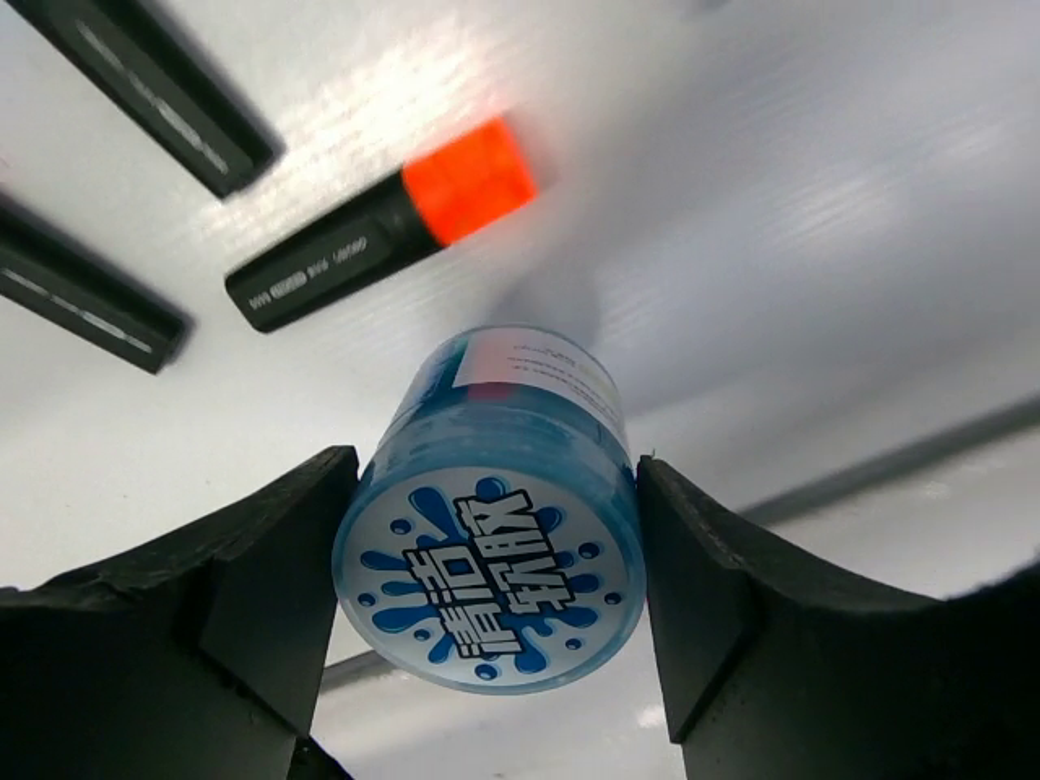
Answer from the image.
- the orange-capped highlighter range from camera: 19 cm
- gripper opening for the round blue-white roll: 5 cm
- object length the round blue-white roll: 9 cm
